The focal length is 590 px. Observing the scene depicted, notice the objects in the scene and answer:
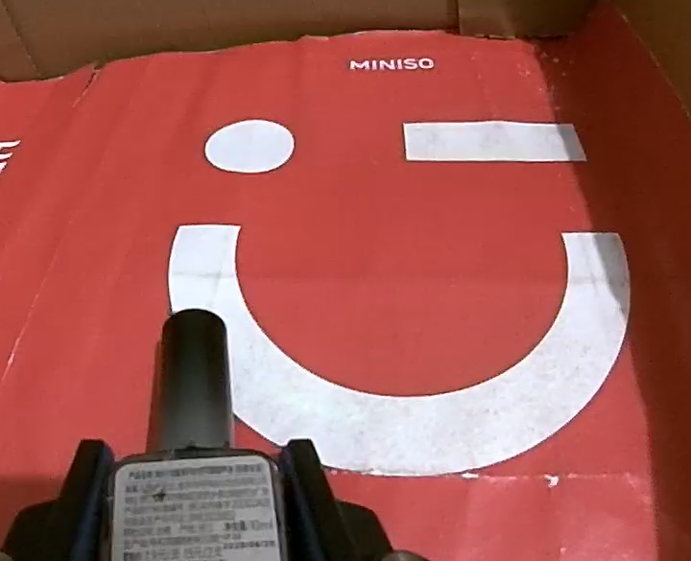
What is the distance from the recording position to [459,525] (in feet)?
0.39

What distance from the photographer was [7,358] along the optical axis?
0.15 meters

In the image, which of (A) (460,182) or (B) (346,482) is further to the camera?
(A) (460,182)

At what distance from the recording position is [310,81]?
23.1cm

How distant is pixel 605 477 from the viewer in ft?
0.41

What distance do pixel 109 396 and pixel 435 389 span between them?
3.28 inches

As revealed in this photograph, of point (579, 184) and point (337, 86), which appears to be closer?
point (579, 184)

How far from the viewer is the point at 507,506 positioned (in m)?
0.12

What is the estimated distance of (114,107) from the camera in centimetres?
23.5

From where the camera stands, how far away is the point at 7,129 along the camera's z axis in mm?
239

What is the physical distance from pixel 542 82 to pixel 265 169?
0.12m

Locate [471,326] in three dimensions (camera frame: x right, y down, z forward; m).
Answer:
(0.034, 0.012, 0.153)

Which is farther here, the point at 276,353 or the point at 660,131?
the point at 660,131

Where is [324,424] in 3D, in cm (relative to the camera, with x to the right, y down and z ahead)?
(-0.4, 3.4, 13.6)

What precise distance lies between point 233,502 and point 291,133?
0.481ft

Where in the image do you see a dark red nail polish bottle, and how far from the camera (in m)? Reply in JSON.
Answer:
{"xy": [193, 536], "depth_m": 0.090}

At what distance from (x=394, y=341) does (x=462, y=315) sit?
0.02 meters

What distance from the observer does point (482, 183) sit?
7.42 inches
